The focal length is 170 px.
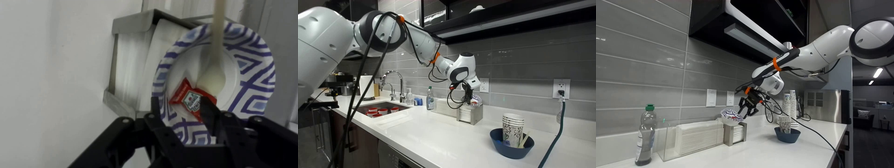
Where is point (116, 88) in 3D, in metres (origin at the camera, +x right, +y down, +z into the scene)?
(-0.055, 0.006, 0.281)

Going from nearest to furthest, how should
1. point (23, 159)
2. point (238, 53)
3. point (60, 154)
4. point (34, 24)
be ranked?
1. point (238, 53)
2. point (34, 24)
3. point (23, 159)
4. point (60, 154)

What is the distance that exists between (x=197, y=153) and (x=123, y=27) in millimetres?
196

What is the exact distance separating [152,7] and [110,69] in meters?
0.133

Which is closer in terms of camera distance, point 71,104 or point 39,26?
point 39,26

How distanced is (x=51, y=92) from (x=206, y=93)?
0.211m

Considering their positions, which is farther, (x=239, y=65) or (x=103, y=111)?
(x=103, y=111)

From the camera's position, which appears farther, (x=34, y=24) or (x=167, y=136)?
(x=34, y=24)

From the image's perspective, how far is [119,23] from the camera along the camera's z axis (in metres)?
0.247

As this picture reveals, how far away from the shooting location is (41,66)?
22.9 cm

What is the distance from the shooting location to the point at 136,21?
0.203 metres

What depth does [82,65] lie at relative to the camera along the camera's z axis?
0.258 meters

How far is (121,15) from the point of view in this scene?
276 mm

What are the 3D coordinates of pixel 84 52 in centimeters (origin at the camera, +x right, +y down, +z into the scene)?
(-9.8, -4.9, 25.6)

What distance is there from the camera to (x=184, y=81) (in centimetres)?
20.4

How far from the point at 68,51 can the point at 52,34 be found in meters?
0.028

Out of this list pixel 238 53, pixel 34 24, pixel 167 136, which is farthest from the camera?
pixel 34 24

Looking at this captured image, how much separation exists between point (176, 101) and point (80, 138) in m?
0.177

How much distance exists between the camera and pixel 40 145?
0.251m

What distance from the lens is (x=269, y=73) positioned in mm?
189

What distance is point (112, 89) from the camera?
11.19 inches

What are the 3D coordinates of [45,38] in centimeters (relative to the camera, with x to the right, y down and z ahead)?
(-13.8, -6.0, 22.6)

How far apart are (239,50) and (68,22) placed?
8.70 inches
